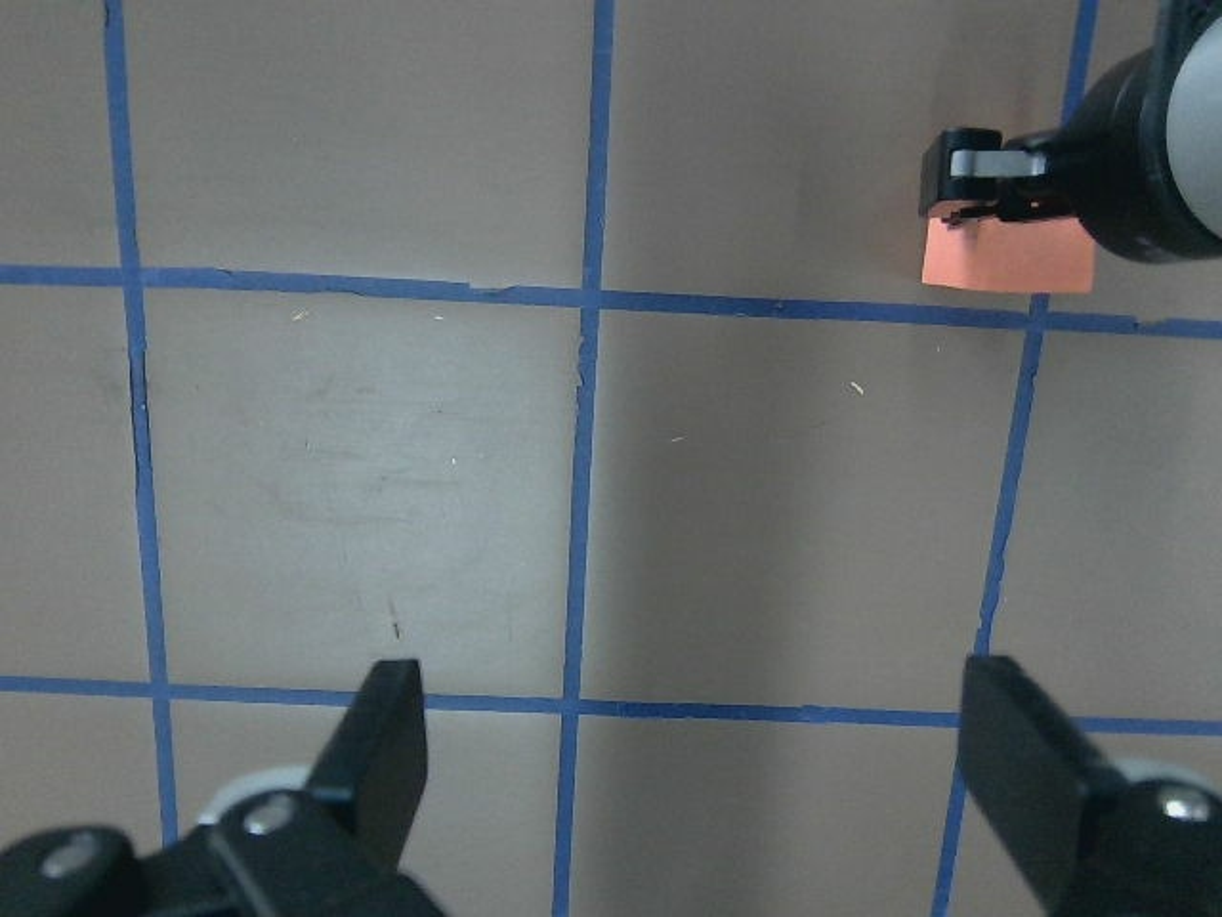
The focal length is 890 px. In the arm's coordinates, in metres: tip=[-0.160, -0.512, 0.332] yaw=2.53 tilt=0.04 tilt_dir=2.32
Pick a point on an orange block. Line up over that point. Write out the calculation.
Orange block: pixel (995, 256)
Going straight down, the gripper lands at: (637, 396)
Error right in the image ≈ 0.168 m
Error up in the image ≈ 0.071 m
Image right, in the arm's axes = (cos(yaw), sin(yaw)) = (cos(2.53), sin(2.53)) = (-0.819, 0.574)
Image up, in the arm's axes = (-sin(yaw), cos(yaw)) = (-0.574, -0.819)
Move = error right × image right + error up × image up = 0.168 × (-0.819, 0.574) + 0.071 × (-0.574, -0.819) = (-0.178, 0.038) m
New position = tip + move = (-0.160, -0.512) + (-0.178, 0.038) = (-0.338, -0.474) m
Length of the move = √((-0.178)² + 0.038²) = 0.182 m
Already lined up (within 0.02 m)? 0.182 ≥ 0.02, so no
